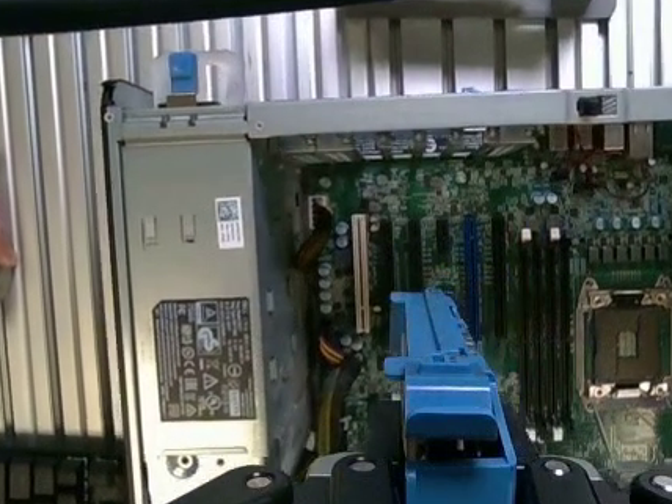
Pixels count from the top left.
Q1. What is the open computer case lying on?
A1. A ridged metal surface

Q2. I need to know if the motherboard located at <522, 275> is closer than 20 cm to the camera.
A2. No

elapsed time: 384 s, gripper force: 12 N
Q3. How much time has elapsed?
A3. The elapsed time is 384 s.

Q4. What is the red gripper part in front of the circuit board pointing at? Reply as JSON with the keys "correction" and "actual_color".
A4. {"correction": "The gripper part in front of the circuit board is not red.", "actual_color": "blue"}

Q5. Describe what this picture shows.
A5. A gripper with a blue part is held over an open desktop computer, with its power supply, circuit board, slots and processor socket in view.

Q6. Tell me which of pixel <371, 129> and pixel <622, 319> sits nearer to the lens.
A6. pixel <371, 129>

